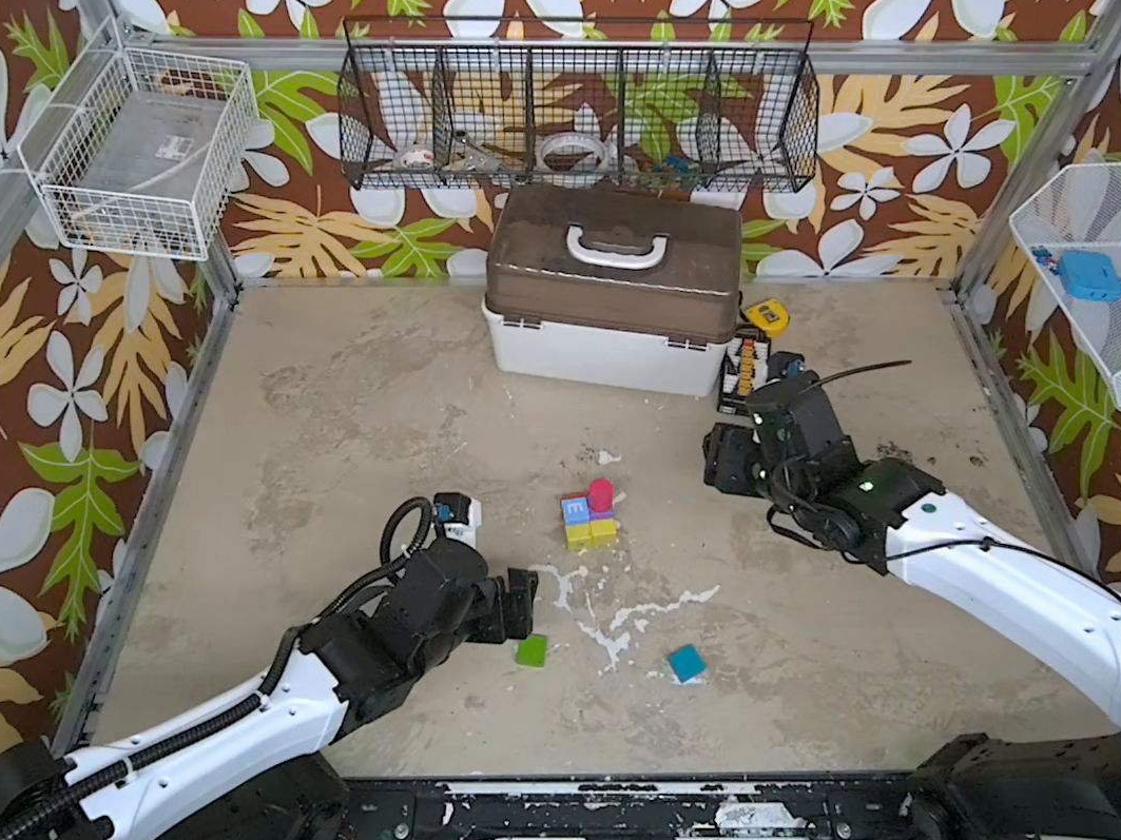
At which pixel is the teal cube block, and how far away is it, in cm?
(688, 663), 86.3 cm
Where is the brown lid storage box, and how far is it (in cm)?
(592, 289), 93.9 cm
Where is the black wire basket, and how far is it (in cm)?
(533, 104), 98.5 cm
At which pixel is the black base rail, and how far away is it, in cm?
(378, 826), 75.4 cm
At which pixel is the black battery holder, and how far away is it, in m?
(746, 367), 1.103 m
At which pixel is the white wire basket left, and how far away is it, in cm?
(148, 152), 87.3 cm
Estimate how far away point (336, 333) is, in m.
1.187
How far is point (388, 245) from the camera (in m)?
1.222
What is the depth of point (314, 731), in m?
0.556
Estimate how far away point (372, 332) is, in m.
1.166
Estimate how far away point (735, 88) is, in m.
0.969
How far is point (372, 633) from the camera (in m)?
0.655
